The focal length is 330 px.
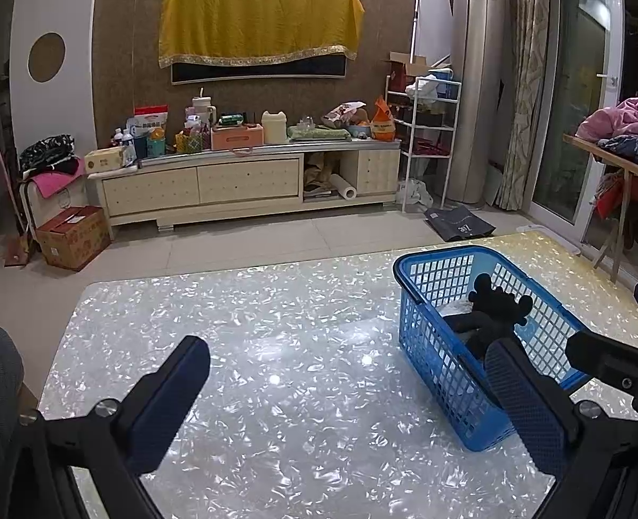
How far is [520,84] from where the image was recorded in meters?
1.616

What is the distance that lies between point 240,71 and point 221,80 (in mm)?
132

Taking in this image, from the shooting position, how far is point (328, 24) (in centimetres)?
157.0

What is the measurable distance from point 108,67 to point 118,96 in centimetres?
20.9

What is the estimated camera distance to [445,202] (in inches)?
81.41

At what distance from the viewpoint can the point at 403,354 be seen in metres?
0.455

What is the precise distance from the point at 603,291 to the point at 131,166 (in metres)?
1.911

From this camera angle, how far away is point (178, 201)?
1.613 m

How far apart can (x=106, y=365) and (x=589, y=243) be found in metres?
2.457

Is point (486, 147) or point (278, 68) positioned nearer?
point (278, 68)

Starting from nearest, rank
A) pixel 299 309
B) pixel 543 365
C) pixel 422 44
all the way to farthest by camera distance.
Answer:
pixel 543 365 → pixel 299 309 → pixel 422 44

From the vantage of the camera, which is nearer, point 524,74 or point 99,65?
point 99,65

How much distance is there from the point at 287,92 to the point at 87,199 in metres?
1.393

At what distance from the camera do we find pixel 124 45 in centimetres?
135.6

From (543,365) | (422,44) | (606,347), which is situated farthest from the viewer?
(422,44)

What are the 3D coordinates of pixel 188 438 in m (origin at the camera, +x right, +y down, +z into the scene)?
(-0.160, 0.215, 0.330)

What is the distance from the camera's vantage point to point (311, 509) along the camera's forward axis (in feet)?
0.870

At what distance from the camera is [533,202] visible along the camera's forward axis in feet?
6.479

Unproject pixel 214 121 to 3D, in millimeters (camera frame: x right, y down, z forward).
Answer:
(-577, -734, 1595)

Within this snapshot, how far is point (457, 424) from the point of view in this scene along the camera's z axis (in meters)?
0.322

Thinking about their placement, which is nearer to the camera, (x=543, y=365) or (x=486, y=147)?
(x=543, y=365)

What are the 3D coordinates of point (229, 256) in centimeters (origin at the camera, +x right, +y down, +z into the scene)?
(-42.4, -1.1, 150.2)

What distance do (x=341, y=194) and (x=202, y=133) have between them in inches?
34.01
